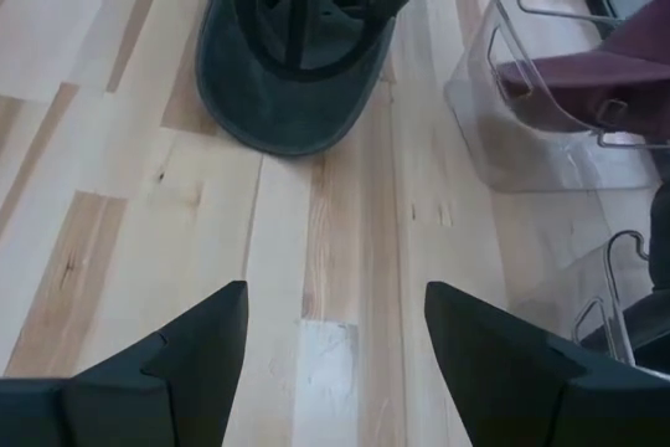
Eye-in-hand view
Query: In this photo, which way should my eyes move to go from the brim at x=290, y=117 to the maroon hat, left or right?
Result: right
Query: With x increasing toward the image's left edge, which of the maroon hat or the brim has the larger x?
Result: the brim
